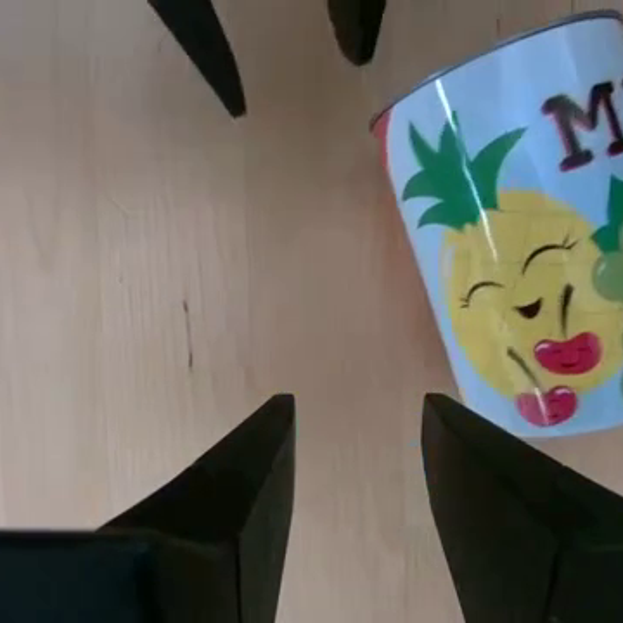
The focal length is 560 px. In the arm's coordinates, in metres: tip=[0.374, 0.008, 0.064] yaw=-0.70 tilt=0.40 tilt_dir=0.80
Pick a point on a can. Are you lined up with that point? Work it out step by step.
Can: pixel (525, 163)
Where the gripper would land: (331, 389)
Offset right in the picture ≈ 0.041 m
Offset up in the picture ≈ 0.054 m
Picture right, in the arm's axes = (cos(yaw), sin(yaw)) = (cos(-0.70), sin(-0.70)) = (0.765, -0.644)
Picture up, in the arm's axes = (-sin(yaw), cos(yaw)) = (0.644, 0.765)
Move = offset right × picture right + offset up × picture up = 0.041 × (0.765, -0.644) + 0.054 × (0.644, 0.765) = (0.066, 0.015) m
Goal = tip + move = (0.374, 0.008) + (0.066, 0.015) = (0.440, 0.023) m
Length of the move = √(0.066² + 0.015²) = 0.068 m
Lined up (within 0.02 m)? 0.068 ≥ 0.02, so no
